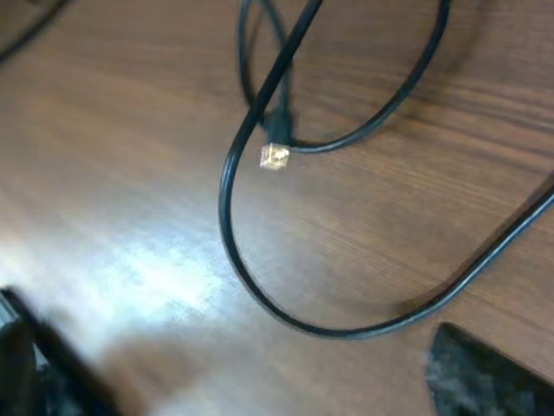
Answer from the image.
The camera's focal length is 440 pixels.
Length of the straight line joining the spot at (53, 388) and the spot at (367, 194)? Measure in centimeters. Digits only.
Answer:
39.1
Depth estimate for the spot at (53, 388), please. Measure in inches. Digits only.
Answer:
17.6
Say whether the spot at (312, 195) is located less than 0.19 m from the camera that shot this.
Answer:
nope
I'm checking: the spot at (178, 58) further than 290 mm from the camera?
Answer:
yep
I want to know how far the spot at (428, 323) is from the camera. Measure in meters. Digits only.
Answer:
0.254
